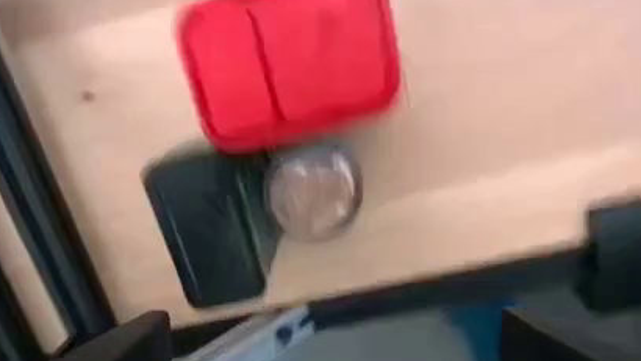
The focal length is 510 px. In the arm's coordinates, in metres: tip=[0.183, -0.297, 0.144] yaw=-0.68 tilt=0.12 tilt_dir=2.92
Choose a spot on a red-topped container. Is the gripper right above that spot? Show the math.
Red-topped container: at (288, 50)
Spot straight below the gripper: (334, 198)
Offset right in the picture ≈ -0.016 m
Offset up in the picture ≈ 0.055 m
Picture right, in the arm's axes = (cos(yaw), sin(yaw)) = (cos(-0.68), sin(-0.68)) = (0.778, -0.629)
Picture up, in the arm's axes = (-sin(yaw), cos(yaw)) = (0.629, 0.778)
Move = offset right * picture right + offset up * picture up = -0.016 * (0.778, -0.629) + 0.055 * (0.629, 0.778) = (0.022, 0.053) m
Goal = tip + move = (0.183, -0.297) + (0.022, 0.053) = (0.205, -0.244) m
Length of the move = sqrt(0.022^2 + 0.053^2) = 0.057 m
Lined up (within 0.02 m)? 0.057 >= 0.02, so no
